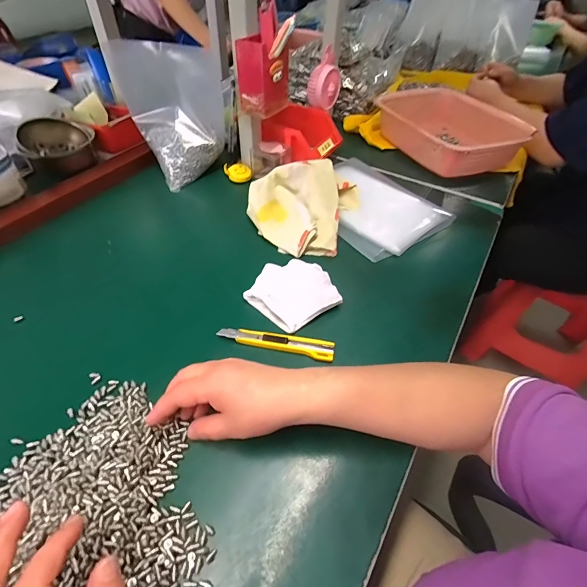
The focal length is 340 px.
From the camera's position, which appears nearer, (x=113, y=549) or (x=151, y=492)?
(x=113, y=549)

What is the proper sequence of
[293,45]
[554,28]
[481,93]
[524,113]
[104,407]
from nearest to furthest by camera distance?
1. [104,407]
2. [524,113]
3. [481,93]
4. [293,45]
5. [554,28]

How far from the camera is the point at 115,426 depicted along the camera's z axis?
1.069 feet

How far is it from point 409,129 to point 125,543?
75.7 cm

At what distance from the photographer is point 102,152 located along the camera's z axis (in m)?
0.654

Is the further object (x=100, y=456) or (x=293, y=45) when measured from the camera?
(x=293, y=45)

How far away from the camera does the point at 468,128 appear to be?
0.787 m

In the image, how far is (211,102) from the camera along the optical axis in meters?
0.576

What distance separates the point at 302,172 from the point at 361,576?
0.497 m

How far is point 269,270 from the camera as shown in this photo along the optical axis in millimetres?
474

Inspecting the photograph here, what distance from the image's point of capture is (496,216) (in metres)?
0.592

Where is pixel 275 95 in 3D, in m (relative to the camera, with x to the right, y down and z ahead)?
(-0.030, -0.317, 0.547)

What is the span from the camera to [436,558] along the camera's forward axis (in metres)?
0.436

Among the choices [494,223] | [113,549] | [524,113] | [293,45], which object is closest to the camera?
[113,549]

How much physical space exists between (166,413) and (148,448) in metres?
0.038

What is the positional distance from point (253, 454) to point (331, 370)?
0.108 metres

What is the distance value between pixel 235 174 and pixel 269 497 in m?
0.529

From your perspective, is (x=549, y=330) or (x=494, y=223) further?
(x=549, y=330)

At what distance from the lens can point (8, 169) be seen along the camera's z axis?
1.719 feet

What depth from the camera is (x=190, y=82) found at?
55.1 cm

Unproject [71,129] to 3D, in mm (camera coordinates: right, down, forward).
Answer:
(-408, -301, 627)

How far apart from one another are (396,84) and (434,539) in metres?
1.207

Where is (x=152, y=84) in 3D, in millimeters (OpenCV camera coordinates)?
(-238, -354, 579)
